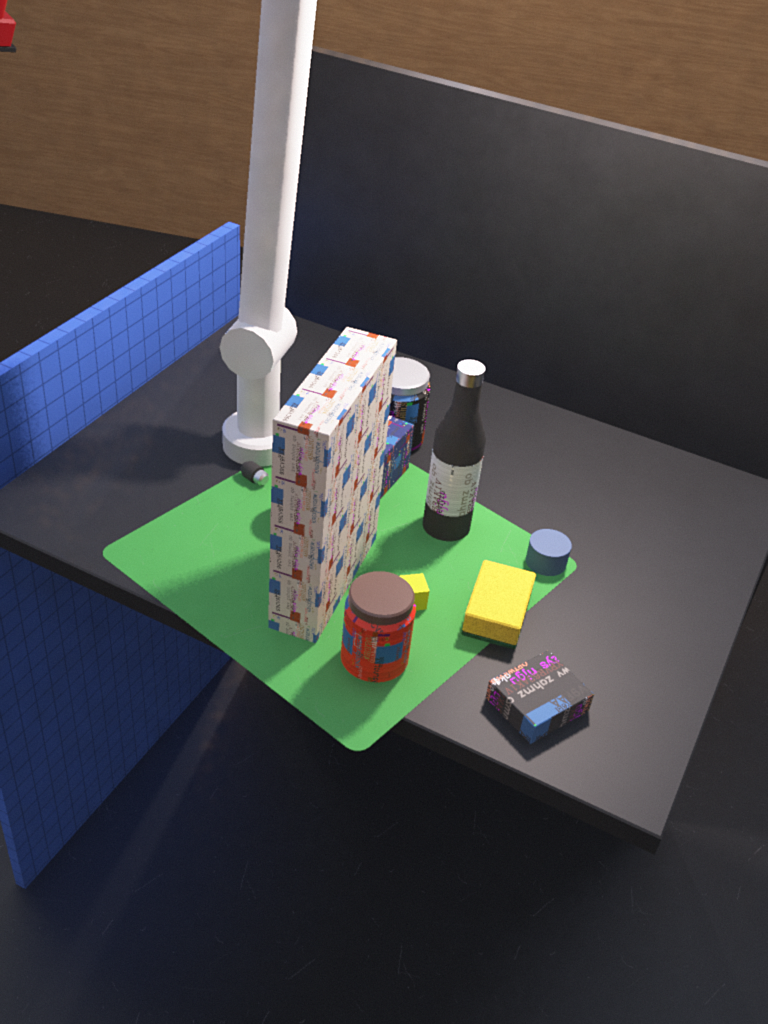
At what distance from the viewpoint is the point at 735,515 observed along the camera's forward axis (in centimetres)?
140.6

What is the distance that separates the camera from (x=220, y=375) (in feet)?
5.108

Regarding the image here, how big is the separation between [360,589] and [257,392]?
36.3 centimetres

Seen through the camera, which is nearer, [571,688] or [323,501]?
[323,501]

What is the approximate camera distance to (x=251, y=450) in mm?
1377

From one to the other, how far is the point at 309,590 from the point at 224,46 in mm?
2661

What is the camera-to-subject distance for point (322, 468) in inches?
40.07

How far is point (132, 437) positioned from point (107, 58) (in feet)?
7.954

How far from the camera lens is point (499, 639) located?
1.183m

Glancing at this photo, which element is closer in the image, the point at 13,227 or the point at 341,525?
the point at 341,525

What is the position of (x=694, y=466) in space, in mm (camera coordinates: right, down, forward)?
(427, -63, 1482)

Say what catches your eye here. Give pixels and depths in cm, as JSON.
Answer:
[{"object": "jar", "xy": [378, 626], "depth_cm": 107.9}]

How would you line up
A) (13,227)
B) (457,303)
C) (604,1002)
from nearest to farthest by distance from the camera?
(457,303)
(604,1002)
(13,227)

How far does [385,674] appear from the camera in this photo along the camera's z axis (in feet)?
3.677

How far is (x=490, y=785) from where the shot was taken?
2063 mm

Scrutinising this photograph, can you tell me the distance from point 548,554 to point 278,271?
0.454 metres

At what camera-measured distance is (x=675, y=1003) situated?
1.762m

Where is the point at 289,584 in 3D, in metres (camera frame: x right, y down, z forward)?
(-0.099, 0.076, 1.128)
